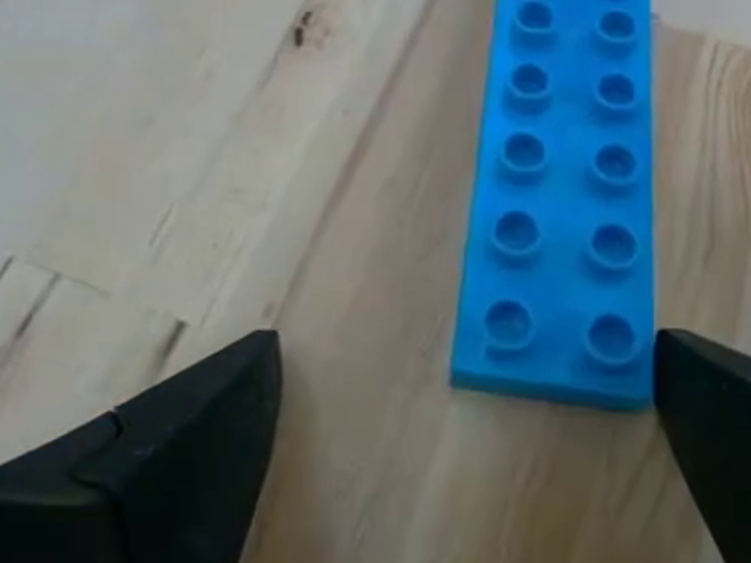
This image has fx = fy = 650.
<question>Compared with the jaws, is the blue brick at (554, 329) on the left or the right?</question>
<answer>right</answer>
